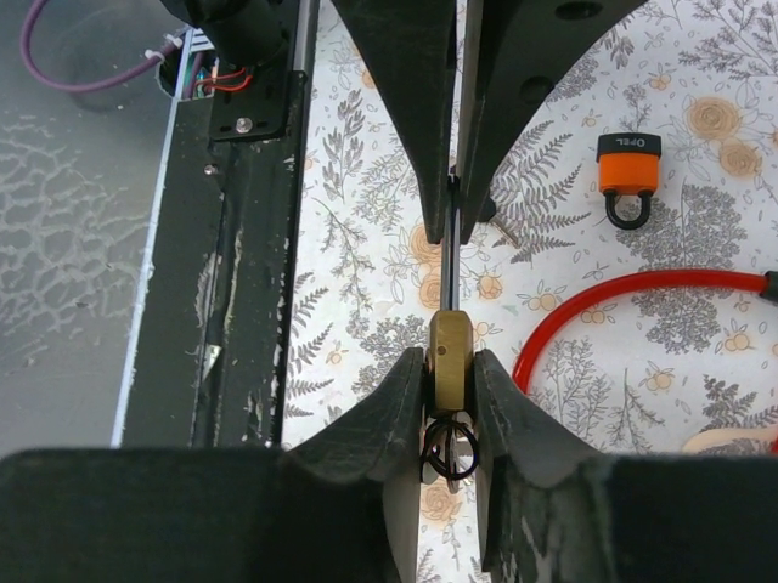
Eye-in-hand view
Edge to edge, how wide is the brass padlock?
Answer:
About 0.010m.
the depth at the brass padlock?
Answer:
About 0.129m.
